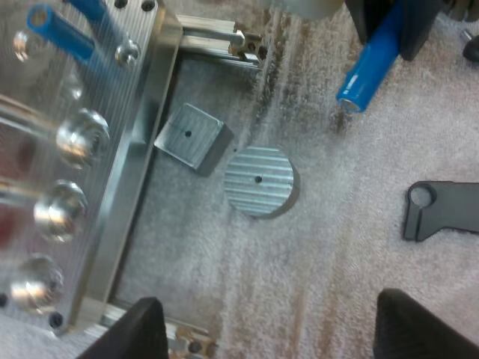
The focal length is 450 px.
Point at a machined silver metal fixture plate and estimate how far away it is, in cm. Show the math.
Location: (70, 111)
Edges: (91, 22), (91, 323)
Apparent span = 323 − 22 = 301 px
True span ≈ 21.1 cm
Depth = focal length × true span ÷ apparent span = 450 × 21.1 ÷ 301 = 31.5 cm
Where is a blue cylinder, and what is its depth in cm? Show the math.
Location: (367, 75)
Edges: (363, 49), (390, 66)
Apparent span = √((390 − 363)² + (66 − 49)²) = 32 px
True span ≈ 1.7 cm
Depth = focal length × true span ÷ apparent span = 450 × 1.7 ÷ 32 = 23.9 cm
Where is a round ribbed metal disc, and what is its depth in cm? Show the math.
Location: (262, 179)
Edges: (224, 182), (299, 182)
Apparent span = 299 − 224 = 75 px
True span ≈ 5.1 cm
Depth = focal length × true span ÷ apparent span = 450 × 5.1 ÷ 75 = 30.6 cm
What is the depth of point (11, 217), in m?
0.318
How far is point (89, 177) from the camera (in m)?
0.310
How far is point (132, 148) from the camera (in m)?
0.317
